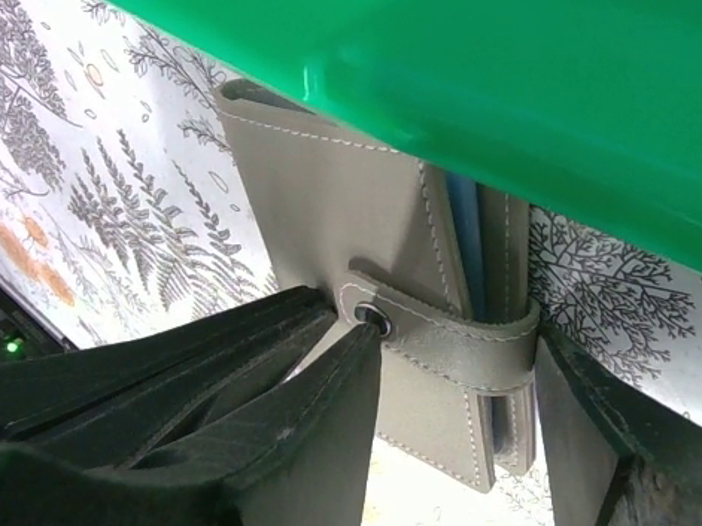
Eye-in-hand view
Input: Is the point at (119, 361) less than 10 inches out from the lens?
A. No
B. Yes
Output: B.
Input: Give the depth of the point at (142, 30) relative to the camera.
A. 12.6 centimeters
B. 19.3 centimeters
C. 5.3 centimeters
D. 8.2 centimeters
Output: B.
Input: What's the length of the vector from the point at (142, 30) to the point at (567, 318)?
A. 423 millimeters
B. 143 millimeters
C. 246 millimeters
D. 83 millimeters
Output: B.
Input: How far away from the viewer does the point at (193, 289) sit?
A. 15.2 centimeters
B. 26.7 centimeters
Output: B.
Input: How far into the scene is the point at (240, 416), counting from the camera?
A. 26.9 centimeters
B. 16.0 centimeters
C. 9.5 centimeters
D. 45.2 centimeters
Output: C.
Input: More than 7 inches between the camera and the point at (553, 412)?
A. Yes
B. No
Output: B.
